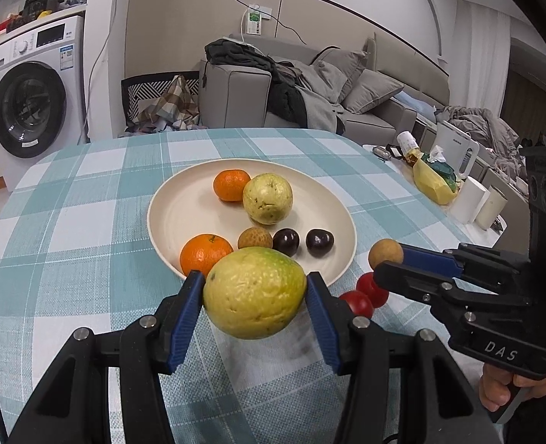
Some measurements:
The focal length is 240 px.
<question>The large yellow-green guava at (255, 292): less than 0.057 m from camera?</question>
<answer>no</answer>
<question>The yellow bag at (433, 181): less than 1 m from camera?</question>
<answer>yes</answer>
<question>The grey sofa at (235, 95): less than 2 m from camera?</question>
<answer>yes</answer>
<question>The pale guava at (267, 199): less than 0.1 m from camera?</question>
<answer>no</answer>
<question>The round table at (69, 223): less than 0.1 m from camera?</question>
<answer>no</answer>
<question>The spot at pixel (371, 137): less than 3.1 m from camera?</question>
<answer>yes</answer>
